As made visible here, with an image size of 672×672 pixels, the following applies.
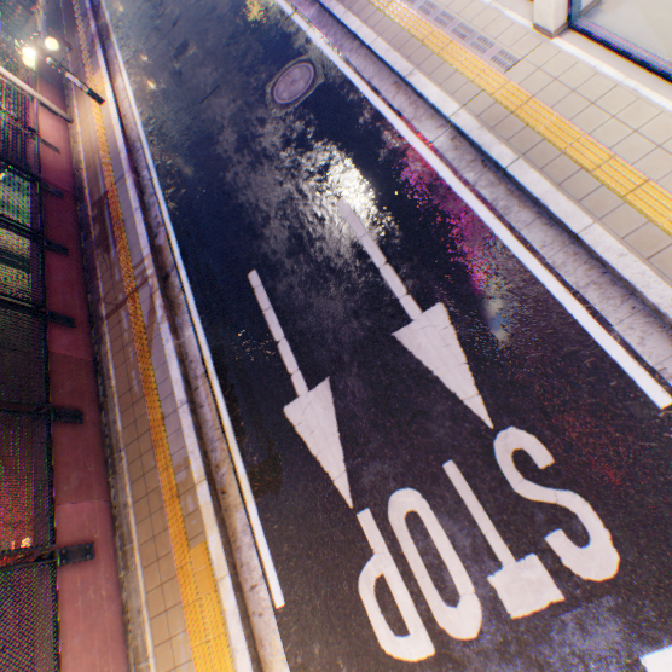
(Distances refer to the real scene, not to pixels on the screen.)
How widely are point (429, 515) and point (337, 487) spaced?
1.26 m

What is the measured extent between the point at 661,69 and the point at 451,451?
5.28 meters

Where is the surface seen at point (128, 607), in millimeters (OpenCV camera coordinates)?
(-3211, 4180, 6127)

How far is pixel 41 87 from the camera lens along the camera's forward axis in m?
12.9

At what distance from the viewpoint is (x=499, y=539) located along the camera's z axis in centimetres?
437

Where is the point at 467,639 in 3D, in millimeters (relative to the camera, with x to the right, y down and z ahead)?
(1385, 3208, 4272)

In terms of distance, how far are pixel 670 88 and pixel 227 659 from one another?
29.5 feet

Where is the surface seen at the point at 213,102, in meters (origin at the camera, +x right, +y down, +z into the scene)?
(-3.15, -6.01, 9.60)

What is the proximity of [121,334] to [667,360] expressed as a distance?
29.9 ft

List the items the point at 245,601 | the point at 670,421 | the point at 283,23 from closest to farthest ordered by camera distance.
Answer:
the point at 670,421 < the point at 245,601 < the point at 283,23

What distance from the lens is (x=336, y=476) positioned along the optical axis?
5419mm

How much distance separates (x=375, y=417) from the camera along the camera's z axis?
5.39 m

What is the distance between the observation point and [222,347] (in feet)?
23.2

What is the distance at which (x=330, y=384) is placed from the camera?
5843 millimetres

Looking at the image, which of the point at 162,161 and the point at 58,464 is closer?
the point at 58,464

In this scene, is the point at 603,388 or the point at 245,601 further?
the point at 245,601

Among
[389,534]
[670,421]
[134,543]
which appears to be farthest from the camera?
[134,543]

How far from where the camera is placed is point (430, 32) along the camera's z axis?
6560 millimetres

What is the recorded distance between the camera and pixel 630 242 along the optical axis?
435 centimetres

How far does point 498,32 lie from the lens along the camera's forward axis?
5915mm

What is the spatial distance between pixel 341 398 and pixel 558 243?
3.53 metres

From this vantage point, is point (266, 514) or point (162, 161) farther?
point (162, 161)

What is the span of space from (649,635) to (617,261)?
11.9 ft
